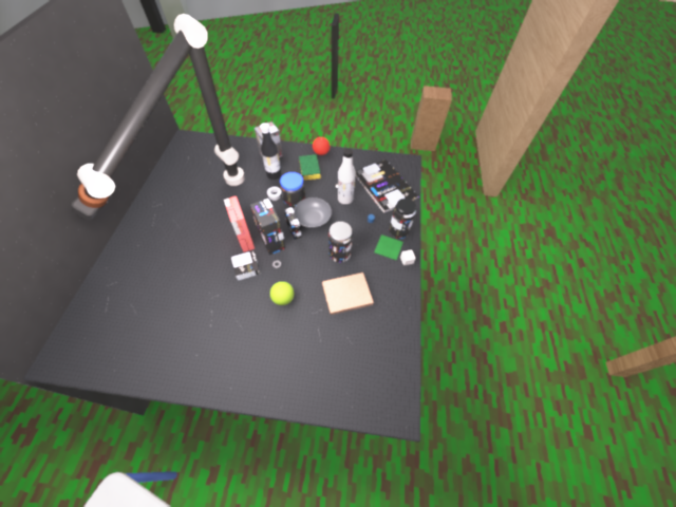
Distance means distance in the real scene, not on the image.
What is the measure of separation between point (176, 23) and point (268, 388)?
1012mm

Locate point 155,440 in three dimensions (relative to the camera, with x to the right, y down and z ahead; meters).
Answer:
(-0.807, 0.830, 1.469)

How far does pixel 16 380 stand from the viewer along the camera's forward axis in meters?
0.90

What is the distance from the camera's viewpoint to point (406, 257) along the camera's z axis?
1121mm

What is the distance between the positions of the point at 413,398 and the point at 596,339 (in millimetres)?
1434

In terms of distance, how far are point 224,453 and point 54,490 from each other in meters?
0.69

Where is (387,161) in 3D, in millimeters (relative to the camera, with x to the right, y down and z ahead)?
(208, -391, 1403)

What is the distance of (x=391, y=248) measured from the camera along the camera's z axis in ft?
3.86

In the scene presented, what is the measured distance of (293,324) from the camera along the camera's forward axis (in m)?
1.02

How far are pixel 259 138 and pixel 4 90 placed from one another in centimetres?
72.6

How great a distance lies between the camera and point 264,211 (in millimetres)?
1051

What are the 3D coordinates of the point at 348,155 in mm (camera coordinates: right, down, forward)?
(33, -325, 1105)

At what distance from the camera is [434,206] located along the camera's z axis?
87.88 inches

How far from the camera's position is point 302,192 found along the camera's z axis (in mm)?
1241

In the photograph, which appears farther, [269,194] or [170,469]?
[170,469]

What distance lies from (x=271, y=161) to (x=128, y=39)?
622 mm

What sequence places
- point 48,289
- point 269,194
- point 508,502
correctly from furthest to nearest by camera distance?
1. point 508,502
2. point 269,194
3. point 48,289

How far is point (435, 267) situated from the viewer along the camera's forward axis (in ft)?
6.48

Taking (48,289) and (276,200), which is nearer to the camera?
(48,289)

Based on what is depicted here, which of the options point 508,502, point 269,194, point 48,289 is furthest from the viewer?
point 508,502

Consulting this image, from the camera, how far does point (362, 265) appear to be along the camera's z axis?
114.0cm

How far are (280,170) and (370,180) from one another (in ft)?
1.20

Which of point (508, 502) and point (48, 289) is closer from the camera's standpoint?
point (48, 289)
